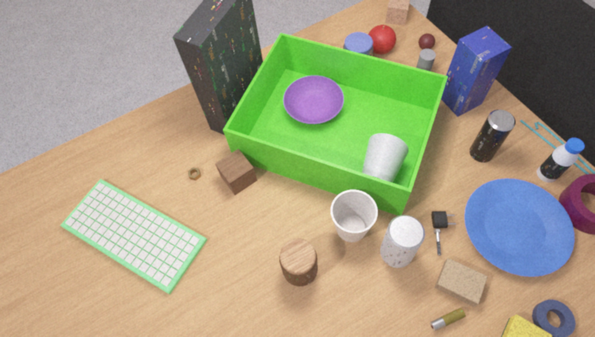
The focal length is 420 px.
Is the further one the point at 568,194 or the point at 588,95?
the point at 588,95

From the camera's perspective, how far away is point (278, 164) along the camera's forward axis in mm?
919

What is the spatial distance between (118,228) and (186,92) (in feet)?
1.281

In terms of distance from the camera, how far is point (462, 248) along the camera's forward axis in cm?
85.5

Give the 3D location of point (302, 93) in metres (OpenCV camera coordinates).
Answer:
(0.011, -0.189, 1.057)

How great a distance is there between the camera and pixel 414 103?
102.7 centimetres

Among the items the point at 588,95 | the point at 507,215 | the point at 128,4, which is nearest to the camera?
the point at 507,215

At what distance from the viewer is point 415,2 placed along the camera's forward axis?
210.6 centimetres

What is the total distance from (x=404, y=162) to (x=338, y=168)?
208mm

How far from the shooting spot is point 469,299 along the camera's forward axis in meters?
0.780

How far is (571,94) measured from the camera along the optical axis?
3.680ft

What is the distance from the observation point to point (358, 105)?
1040mm

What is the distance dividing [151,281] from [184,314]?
0.096 metres

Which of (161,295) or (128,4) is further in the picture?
(128,4)

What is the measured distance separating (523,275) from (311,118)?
0.558m

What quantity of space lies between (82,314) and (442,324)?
69.2 centimetres

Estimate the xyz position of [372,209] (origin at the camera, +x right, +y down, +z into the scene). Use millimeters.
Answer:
(148, 80, 826)

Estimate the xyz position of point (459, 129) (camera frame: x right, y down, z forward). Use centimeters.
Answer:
(38.1, -9.2, 99.4)

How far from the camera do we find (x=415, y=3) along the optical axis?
2.104 metres

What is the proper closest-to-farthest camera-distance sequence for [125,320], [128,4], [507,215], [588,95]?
[125,320], [507,215], [588,95], [128,4]

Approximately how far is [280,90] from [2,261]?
28.66 inches

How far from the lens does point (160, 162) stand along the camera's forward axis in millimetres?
995

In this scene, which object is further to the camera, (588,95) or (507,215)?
(588,95)
